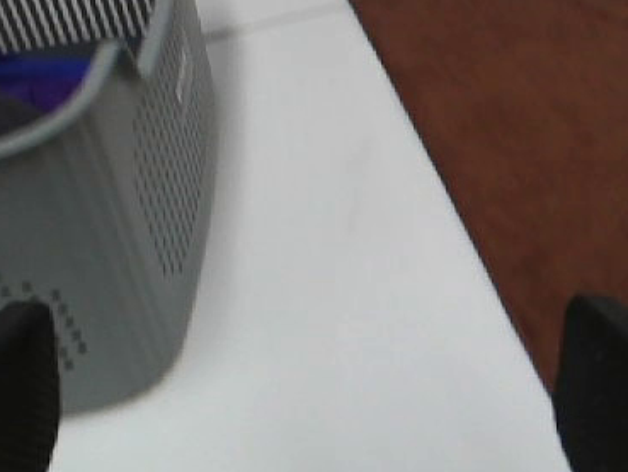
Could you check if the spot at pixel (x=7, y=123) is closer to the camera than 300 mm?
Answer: no
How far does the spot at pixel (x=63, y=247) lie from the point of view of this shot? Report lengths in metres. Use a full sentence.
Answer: The camera sees the spot at pixel (x=63, y=247) at a depth of 0.397 m.
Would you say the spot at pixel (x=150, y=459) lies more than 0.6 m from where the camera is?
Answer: no
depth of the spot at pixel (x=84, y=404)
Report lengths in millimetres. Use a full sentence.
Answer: Looking through the camera, the spot at pixel (x=84, y=404) is about 481 mm away.
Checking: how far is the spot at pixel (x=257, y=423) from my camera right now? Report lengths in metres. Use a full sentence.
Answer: Along the camera's viewing axis, the spot at pixel (x=257, y=423) is 0.469 m out.
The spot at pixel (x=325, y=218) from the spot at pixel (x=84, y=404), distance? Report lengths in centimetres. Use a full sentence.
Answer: The spot at pixel (x=84, y=404) lies at a distance from the spot at pixel (x=325, y=218) of about 19.1 cm.
